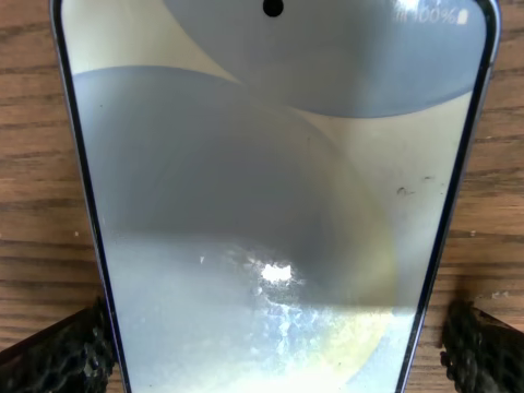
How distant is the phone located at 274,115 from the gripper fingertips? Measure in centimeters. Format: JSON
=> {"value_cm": 6}
